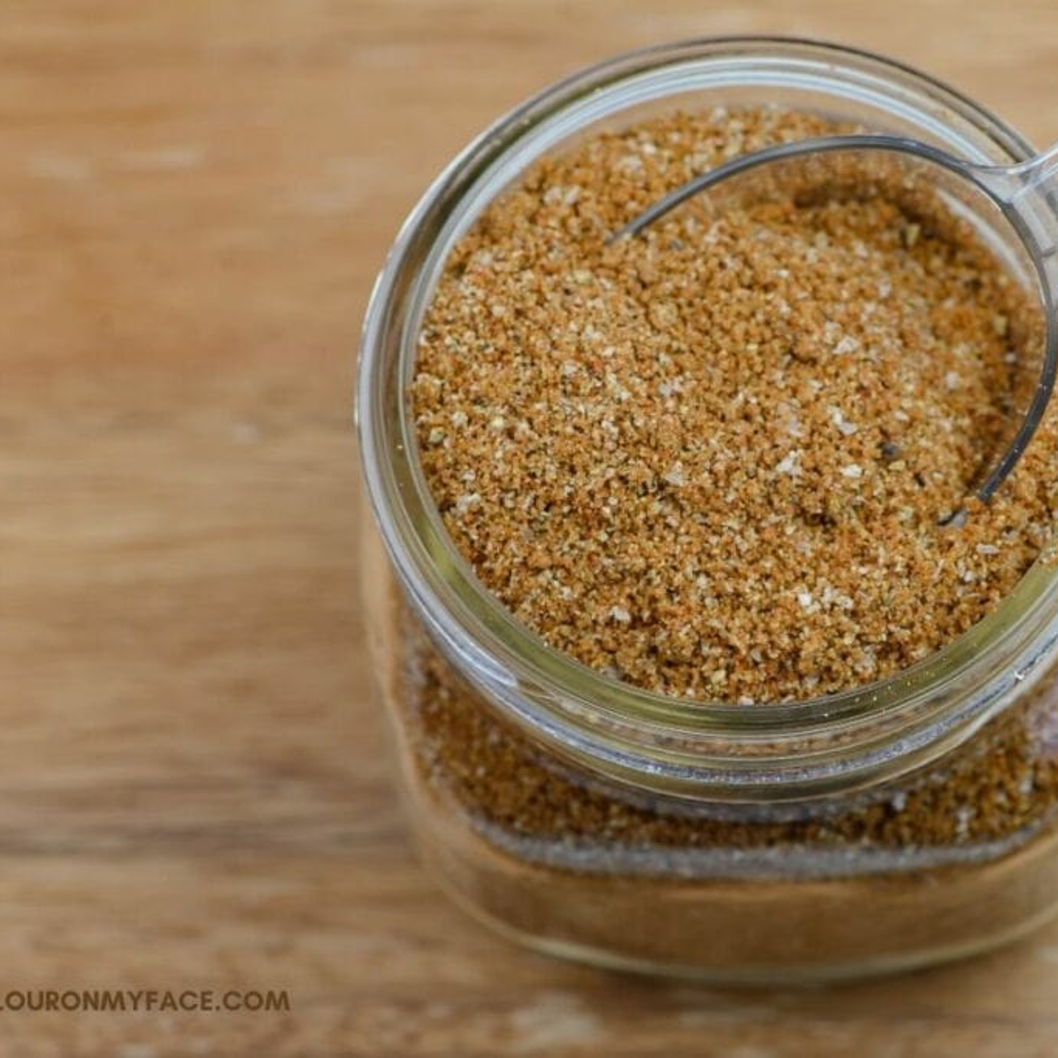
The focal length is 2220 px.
The real-world width of the jar rim is close to 6.6 cm.
The direct distance between the jar rim at (x=652, y=716) and the spice rub at (x=738, y=419) works out to 2.6 cm.
Looking through the camera, the jar rim is about 18.5 cm away.
